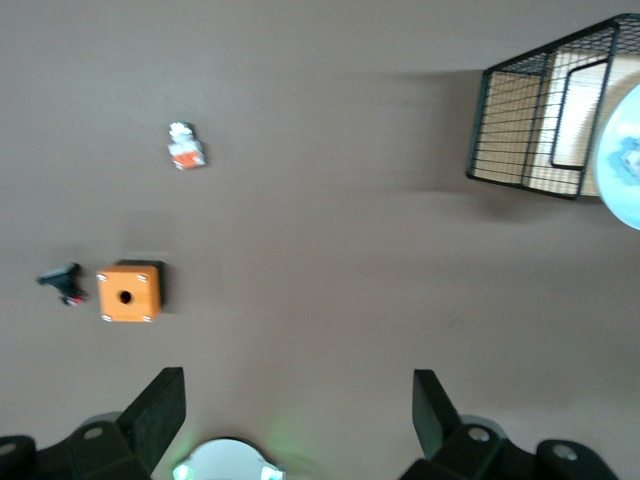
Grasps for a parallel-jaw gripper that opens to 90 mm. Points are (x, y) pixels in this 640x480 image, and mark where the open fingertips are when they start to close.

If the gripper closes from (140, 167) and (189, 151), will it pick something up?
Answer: No

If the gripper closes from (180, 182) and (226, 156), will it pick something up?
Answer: No

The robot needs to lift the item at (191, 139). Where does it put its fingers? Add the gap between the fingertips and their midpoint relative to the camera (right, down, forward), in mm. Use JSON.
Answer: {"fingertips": [[172, 119], [207, 170]], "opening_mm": 86, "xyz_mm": [-196, -146, 569]}

